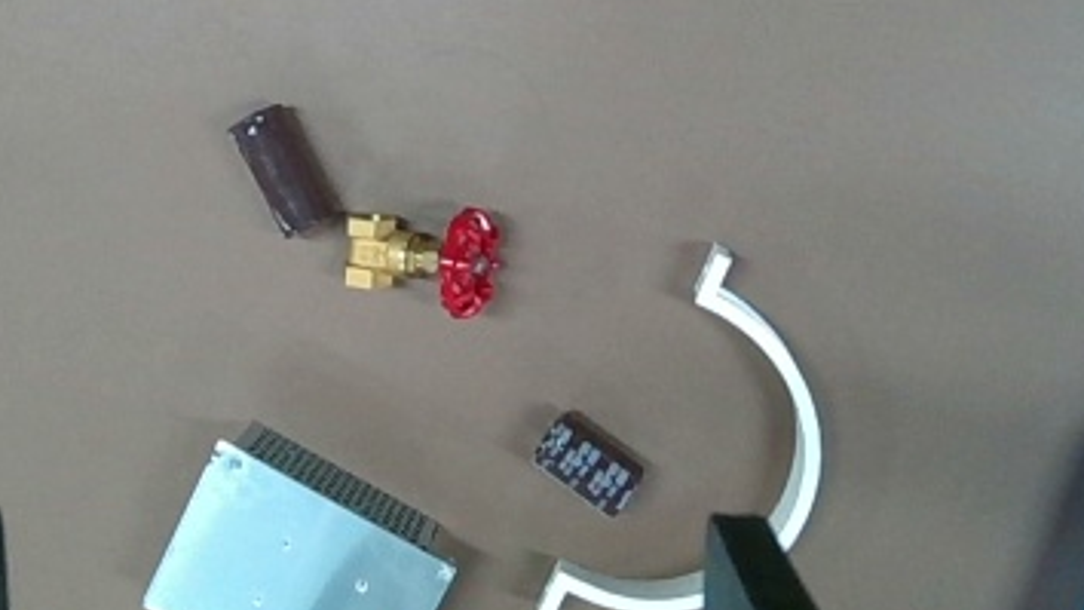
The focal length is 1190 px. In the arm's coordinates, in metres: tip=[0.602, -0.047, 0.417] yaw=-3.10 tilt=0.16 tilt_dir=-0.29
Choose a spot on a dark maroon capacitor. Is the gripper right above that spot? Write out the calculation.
Dark maroon capacitor: at (274, 145)
Where the gripper would land: (537, 223)
Gap right in the picture ≈ -0.124 m
Gap up in the picture ≈ 0.041 m
Picture right, in the arm's axes = (cos(yaw), sin(yaw)) = (cos(-3.10), sin(-3.10)) = (-0.999, -0.042)
Picture up, in the arm's axes = (-sin(yaw), cos(yaw)) = (0.042, -0.999)
Move = gap right * picture right + gap up * picture up = -0.124 * (-0.999, -0.042) + 0.041 * (0.042, -0.999) = (0.126, -0.036) m
Target = tip + move = (0.602, -0.047) + (0.126, -0.036) = (0.728, -0.083) m
Distance to move = sqrt(0.126^2 + (-0.036)^2) = 0.131 m
Lined up (within 0.02 m)? 0.131 >= 0.02, so no
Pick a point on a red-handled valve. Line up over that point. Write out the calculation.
Red-handled valve: at (470, 246)
Where the gripper would land: (537, 223)
Gap right in the picture ≈ -0.028 m
Gap up in the picture ≈ -0.006 m
Picture right, in the arm's axes = (cos(yaw), sin(yaw)) = (cos(-3.10), sin(-3.10)) = (-0.999, -0.042)
Picture up, in the arm's axes = (-sin(yaw), cos(yaw)) = (0.042, -0.999)
Move = gap right * picture right + gap up * picture up = -0.028 * (-0.999, -0.042) + (-0.006) * (0.042, -0.999) = (0.028, 0.007) m
Target = tip + move = (0.602, -0.047) + (0.028, 0.007) = (0.630, -0.040) m
Distance to move = sqrt(0.028^2 + 0.007^2) = 0.029 m
Lined up before the move (within 0.02 m)? 0.029 >= 0.02, so no
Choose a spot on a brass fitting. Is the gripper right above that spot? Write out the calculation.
Brass fitting: at (390, 252)
Where the gripper would land: (537, 223)
Gap right in the picture ≈ -0.069 m
Gap up in the picture ≈ -0.011 m
Picture right, in the arm's axes = (cos(yaw), sin(yaw)) = (cos(-3.10), sin(-3.10)) = (-0.999, -0.042)
Picture up, in the arm's axes = (-sin(yaw), cos(yaw)) = (0.042, -0.999)
Move = gap right * picture right + gap up * picture up = -0.069 * (-0.999, -0.042) + (-0.011) * (0.042, -0.999) = (0.068, 0.014) m
Target = tip + move = (0.602, -0.047) + (0.068, 0.014) = (0.670, -0.033) m
Distance to move = sqrt(0.068^2 + 0.014^2) = 0.069 m
Lined up (within 0.02 m)? 0.069 >= 0.02, so no
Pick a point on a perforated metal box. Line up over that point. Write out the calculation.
Perforated metal box: at (307, 574)
Where the gripper would land: (537, 223)
Gap right in the picture ≈ -0.110 m
Gap up in the picture ≈ -0.167 m
Picture right, in the arm's axes = (cos(yaw), sin(yaw)) = (cos(-3.10), sin(-3.10)) = (-0.999, -0.042)
Picture up, in the arm's axes = (-sin(yaw), cos(yaw)) = (0.042, -0.999)
Move = gap right * picture right + gap up * picture up = -0.110 * (-0.999, -0.042) + (-0.167) * (0.042, -0.999) = (0.103, 0.171) m
Target = tip + move = (0.602, -0.047) + (0.103, 0.171) = (0.705, 0.124) m
Distance to move = sqrt(0.103^2 + 0.171^2) = 0.200 m
Lined up before the move (within 0.02 m)? 0.200 >= 0.02, so no
